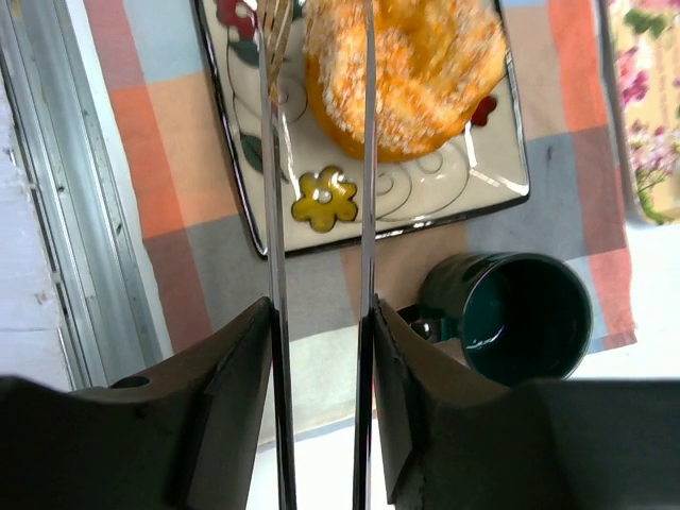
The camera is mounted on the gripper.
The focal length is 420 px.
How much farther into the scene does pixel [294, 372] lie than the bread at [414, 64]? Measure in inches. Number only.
2.8
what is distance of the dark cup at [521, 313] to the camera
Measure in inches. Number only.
12.4
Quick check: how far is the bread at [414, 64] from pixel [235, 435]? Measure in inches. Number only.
8.9
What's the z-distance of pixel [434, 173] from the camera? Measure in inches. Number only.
12.3
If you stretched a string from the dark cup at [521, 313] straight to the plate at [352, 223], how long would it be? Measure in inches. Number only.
5.8
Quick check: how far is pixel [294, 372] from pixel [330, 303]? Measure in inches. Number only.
2.3
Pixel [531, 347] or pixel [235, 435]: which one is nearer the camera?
pixel [235, 435]
